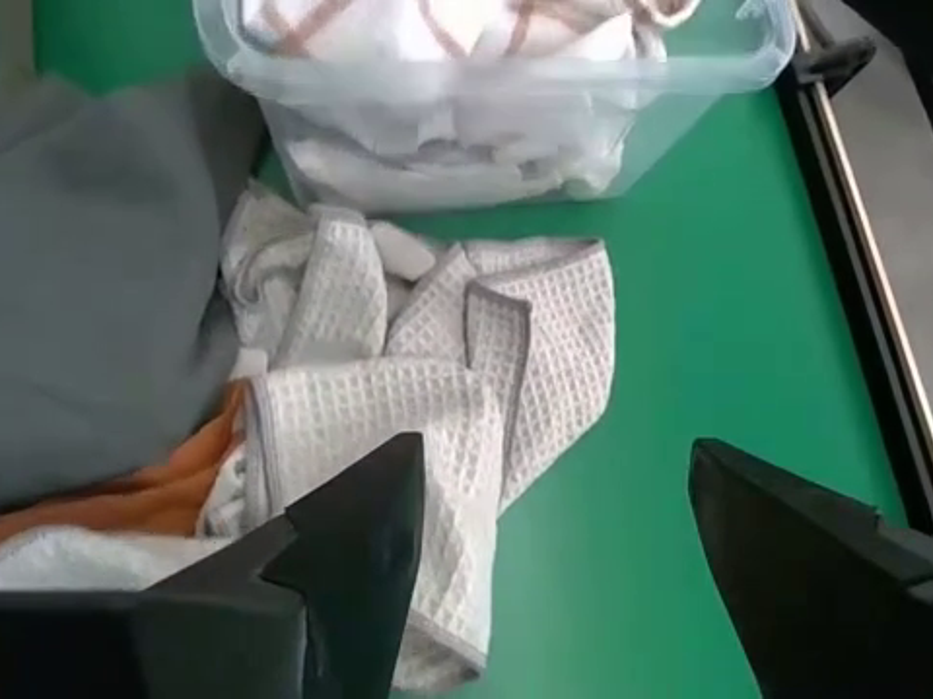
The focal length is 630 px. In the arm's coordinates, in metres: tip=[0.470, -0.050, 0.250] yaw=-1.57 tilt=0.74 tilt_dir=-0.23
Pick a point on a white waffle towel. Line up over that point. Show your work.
White waffle towel: at (401, 369)
Going straight down, the gripper lands at: (450, 529)
Offset right in the image: about -0.024 m
Offset up in the image: about 0.079 m
Image right, in the arm's axes = (cos(yaw), sin(yaw)) = (cos(-1.57), sin(-1.57)) = (0.001, -1.000)
Image up, in the arm's axes = (-sin(yaw), cos(yaw)) = (1.000, 0.001)
Move = offset right * image right + offset up * image up = -0.024 * (0.001, -1.000) + 0.079 * (1.000, 0.001) = (0.079, 0.024) m
Goal = tip + move = (0.470, -0.050) + (0.079, 0.024) = (0.549, -0.026) m
Length of the move = sqrt(0.079^2 + 0.024^2) = 0.083 m
Already lined up (within 0.02 m)? 0.083 >= 0.02, so no
